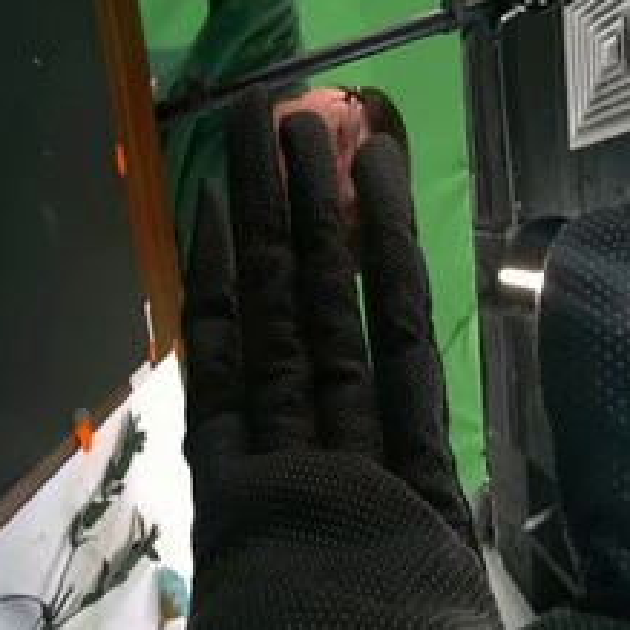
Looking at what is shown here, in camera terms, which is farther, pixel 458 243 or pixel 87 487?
pixel 458 243

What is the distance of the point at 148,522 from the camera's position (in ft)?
0.922

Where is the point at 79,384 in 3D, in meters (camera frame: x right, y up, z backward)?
(-0.158, -0.026, -0.217)

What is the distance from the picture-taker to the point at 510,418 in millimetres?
2619

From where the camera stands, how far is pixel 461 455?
151.7cm

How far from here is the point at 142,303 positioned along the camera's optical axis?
323mm

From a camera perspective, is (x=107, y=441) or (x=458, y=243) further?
(x=458, y=243)

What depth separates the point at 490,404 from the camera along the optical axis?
282.2 cm

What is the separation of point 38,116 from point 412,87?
1.341 meters

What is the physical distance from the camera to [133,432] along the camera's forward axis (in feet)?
0.902

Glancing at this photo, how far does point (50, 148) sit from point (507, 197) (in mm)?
2648

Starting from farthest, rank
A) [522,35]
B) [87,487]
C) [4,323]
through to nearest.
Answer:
[522,35] > [87,487] > [4,323]

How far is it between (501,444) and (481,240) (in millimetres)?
1026

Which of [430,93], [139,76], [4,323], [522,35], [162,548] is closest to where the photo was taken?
[4,323]

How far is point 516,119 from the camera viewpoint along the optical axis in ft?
7.161

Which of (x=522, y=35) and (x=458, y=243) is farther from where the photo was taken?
(x=522, y=35)

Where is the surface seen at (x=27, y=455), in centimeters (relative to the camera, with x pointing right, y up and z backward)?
(-15.1, -4.2, -17.0)

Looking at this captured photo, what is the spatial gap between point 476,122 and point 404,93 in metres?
1.517

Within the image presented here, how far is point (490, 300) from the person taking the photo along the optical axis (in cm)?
261.8

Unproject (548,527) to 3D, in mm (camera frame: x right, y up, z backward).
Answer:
(1820, -936, -2506)

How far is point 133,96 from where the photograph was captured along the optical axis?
14.51 inches

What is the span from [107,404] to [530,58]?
100.03 inches

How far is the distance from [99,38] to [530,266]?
2.460m
